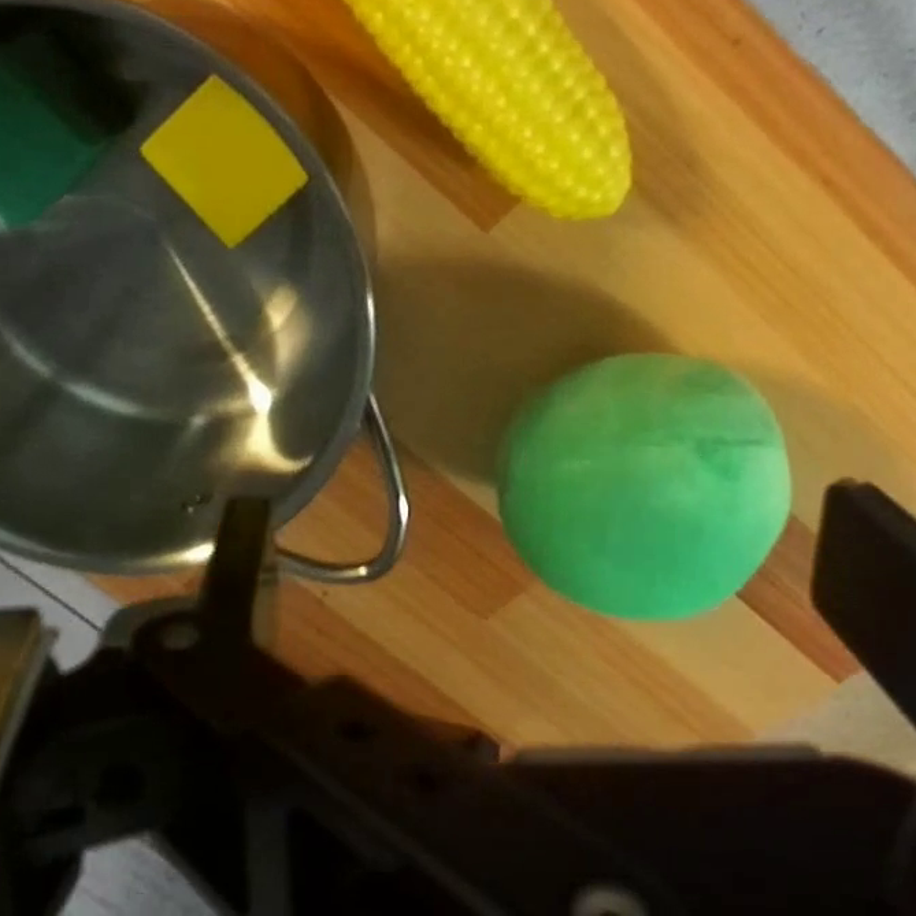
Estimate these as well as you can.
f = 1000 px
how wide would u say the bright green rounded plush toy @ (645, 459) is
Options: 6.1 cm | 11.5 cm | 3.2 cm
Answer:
6.1 cm
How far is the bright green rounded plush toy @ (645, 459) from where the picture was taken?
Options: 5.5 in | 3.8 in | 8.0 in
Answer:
8.0 in
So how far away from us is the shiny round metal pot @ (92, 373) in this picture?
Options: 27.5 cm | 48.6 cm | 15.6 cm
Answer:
27.5 cm
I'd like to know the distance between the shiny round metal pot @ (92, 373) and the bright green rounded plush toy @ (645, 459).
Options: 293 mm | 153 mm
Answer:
153 mm
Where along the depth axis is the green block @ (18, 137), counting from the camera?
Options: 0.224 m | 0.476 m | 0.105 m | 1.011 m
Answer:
0.224 m
